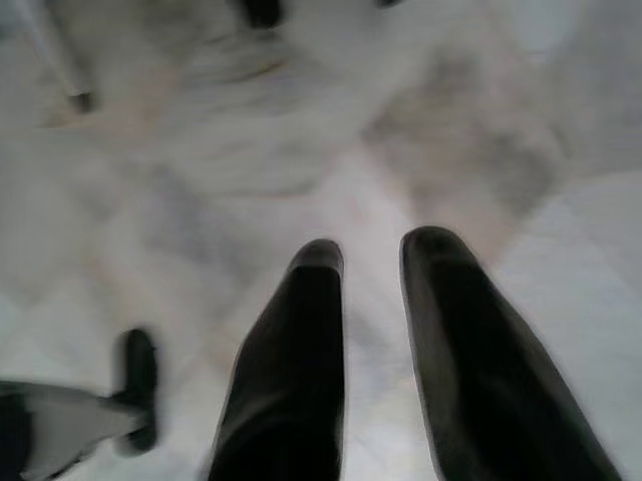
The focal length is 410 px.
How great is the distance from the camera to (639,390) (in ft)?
2.130

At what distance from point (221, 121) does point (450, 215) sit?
1.477 ft

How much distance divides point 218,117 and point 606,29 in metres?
0.753

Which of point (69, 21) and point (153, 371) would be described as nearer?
point (153, 371)

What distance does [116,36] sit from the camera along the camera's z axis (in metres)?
0.789

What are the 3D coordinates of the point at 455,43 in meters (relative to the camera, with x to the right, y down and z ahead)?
(0.251, -0.354, 0.751)

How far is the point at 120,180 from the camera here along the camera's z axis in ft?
2.481

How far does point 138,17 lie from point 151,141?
25.4 cm

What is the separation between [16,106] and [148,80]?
0.855 ft

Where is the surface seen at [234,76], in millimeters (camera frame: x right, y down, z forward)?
(-164, -300, 772)

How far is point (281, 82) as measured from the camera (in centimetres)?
76.4

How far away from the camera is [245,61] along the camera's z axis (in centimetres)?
77.4

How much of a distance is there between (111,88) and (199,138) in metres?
0.202

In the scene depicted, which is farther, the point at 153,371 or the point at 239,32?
the point at 239,32

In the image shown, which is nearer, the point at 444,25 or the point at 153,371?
the point at 153,371

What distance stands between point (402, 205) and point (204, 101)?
421mm

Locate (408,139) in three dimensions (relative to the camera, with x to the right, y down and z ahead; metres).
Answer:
(0.153, -0.164, 0.706)

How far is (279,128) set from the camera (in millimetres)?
750

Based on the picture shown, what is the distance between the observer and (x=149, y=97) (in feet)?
2.539

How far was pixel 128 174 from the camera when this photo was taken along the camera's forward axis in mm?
757

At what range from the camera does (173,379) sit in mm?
665
